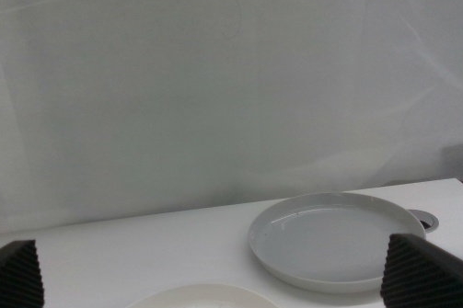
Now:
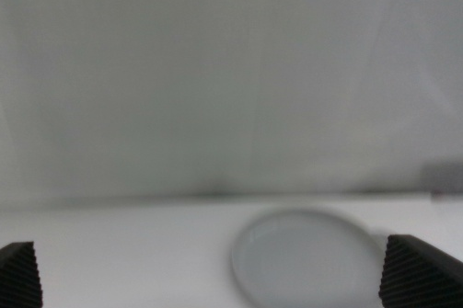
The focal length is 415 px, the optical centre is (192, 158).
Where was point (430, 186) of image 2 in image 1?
[455, 173]
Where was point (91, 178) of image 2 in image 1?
[102, 190]
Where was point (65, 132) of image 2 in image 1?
[75, 140]
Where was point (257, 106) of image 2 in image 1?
[258, 96]
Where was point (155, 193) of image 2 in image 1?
[167, 203]
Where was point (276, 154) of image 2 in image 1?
[286, 147]
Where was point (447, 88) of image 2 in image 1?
[447, 62]
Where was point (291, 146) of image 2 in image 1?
[300, 138]
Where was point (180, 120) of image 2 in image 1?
[185, 118]
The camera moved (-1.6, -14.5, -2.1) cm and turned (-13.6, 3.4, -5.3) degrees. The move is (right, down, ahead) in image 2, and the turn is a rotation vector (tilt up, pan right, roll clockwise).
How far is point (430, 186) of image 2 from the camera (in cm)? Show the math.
Same point in image 1: (455, 173)
Lens distortion: small
Corrected for the turn = (455, 173) rotated by (13.6, -3.4, 5.3) degrees = (427, 98)
Parallax in y = 98 - 186 = -88 px
Pixels from centre = 98 - 158 = -60 px
Depth = (focal length * move down - pixels from centre * move ahead) / parallax = (415 * (-14.5) - (-60) * (-2.1)) / (-88) = (-6017.5 - 126) / (-88) = -6143.5 / (-88) = 69.8 cm
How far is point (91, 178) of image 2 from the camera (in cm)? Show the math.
Same point in image 1: (102, 190)
Lens distortion: small
Corrected for the turn = (102, 190) rotated by (13.6, -3.4, 5.3) degrees = (76, 81)
Parallax in y = 81 - 178 = -97 px
Pixels from centre = 81 - 158 = -77 px
Depth = (focal length * move down - pixels from centre * move ahead) / parallax = (415 * (-14.5) - (-77) * (-2.1)) / (-97) = (-6017.5 - 161.7) / (-97) = -6179.2 / (-97) = 63.7 cm
